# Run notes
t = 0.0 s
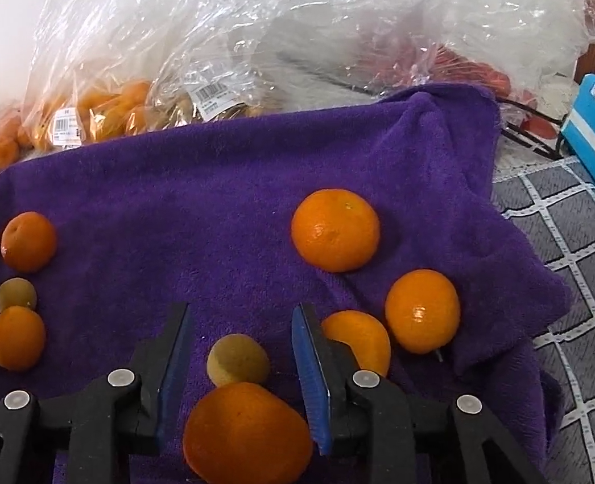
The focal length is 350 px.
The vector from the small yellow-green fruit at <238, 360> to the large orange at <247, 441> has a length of 38 mm.
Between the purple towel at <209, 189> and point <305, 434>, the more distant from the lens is the purple towel at <209, 189>.
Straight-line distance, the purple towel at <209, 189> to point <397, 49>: 160 mm.
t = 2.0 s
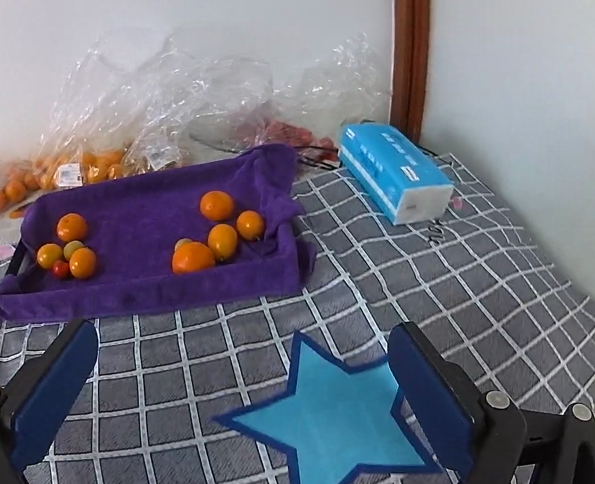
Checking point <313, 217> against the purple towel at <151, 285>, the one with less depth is the purple towel at <151, 285>.
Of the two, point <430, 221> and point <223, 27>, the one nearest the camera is point <430, 221>.
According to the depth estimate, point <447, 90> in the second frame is 565 mm from the camera.
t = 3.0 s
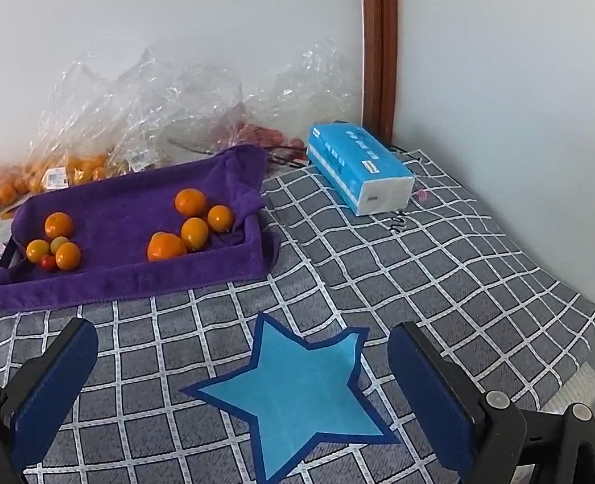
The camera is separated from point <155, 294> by 343 mm.
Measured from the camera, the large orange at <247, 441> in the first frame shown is 90 mm away.
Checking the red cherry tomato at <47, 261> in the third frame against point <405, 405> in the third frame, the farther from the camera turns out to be the red cherry tomato at <47, 261> in the third frame.
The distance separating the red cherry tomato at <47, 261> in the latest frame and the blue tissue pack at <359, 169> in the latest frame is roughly 397 mm.
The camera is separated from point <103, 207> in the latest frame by 456 mm.
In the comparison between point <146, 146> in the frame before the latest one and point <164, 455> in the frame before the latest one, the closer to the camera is point <164, 455> in the frame before the latest one.
